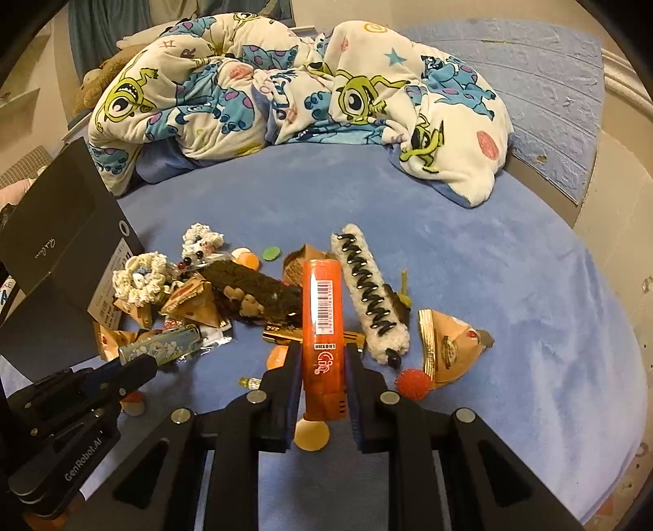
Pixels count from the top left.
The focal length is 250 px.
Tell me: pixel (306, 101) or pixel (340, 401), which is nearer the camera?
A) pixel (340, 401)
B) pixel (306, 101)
A
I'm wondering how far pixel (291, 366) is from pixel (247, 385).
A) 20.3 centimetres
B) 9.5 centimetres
B
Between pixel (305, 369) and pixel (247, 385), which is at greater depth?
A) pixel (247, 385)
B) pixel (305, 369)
A
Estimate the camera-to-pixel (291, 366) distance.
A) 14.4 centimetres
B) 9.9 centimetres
B
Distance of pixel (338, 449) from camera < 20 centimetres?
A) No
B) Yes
B
